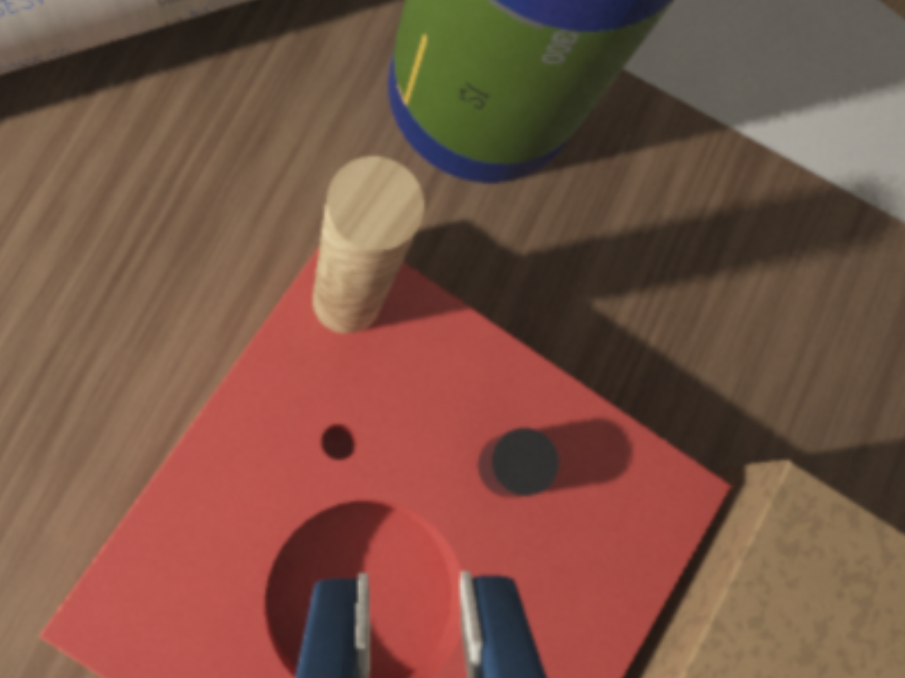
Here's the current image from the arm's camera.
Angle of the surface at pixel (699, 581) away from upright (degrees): 0
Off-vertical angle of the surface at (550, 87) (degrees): 0
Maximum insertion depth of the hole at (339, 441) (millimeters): 12
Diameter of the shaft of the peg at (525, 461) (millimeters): 17
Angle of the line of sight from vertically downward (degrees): 16
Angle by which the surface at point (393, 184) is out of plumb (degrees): 90
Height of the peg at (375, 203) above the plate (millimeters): 70
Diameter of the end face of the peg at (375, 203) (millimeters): 18
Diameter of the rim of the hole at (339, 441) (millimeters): 9
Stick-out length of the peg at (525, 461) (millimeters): 15
